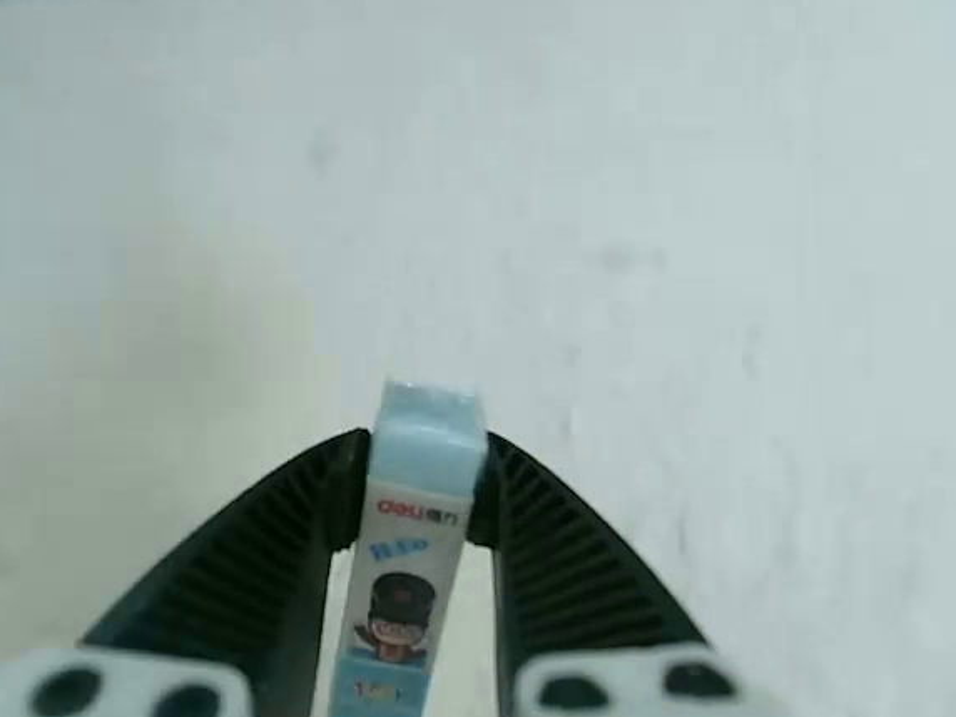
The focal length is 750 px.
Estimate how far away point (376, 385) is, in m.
0.305
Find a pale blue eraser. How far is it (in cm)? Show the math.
Location: (418, 554)
Opposite edges: (355, 551), (456, 567)
Size in pixels = sqrt((456 - 355)^2 + (567 - 551)^2) = 102 px
Actual size ≈ 1.7 cm
Distance = focal length * actual size / size in pixels = 750 * 1.7 / 102 = 12.5 cm
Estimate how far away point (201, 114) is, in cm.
32.5
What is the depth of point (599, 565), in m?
0.096
